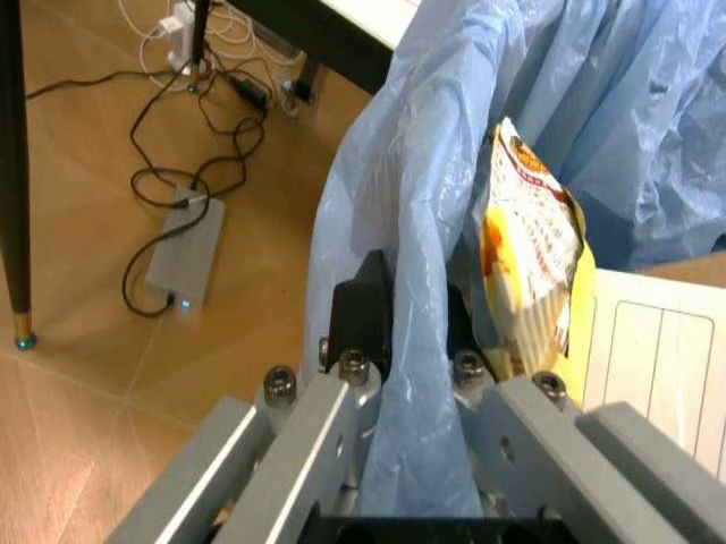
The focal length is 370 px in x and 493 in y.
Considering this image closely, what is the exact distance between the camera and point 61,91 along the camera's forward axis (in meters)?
1.04

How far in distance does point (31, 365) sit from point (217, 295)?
1.251 ft

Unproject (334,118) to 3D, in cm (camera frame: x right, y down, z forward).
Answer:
(-11.0, -48.7, 149.8)

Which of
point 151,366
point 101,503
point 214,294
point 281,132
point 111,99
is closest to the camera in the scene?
point 101,503

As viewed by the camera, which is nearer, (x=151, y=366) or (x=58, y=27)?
(x=151, y=366)

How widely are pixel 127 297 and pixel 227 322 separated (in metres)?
0.23

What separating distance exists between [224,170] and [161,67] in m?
0.38

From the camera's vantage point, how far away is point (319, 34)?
0.30 m

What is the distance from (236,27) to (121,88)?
53.9 cm

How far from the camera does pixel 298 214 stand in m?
1.20

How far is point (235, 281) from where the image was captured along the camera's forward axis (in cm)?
101.0

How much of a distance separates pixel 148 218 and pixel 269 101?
594mm

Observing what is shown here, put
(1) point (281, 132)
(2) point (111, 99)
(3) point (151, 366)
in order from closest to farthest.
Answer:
(3) point (151, 366) → (2) point (111, 99) → (1) point (281, 132)

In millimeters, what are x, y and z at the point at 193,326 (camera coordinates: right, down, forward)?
(-414, 90, 910)

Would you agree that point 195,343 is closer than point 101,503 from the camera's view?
No

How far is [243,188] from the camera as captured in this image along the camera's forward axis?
3.796 feet

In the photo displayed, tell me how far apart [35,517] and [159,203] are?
1.957 ft

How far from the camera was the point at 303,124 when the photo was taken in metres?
1.41

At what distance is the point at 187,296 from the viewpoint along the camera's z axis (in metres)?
0.91

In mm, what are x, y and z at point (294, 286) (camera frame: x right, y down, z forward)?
(-195, 18, 1078)

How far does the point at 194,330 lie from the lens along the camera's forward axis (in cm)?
90.7

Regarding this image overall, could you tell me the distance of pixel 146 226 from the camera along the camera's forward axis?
972mm

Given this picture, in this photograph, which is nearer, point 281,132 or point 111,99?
point 111,99
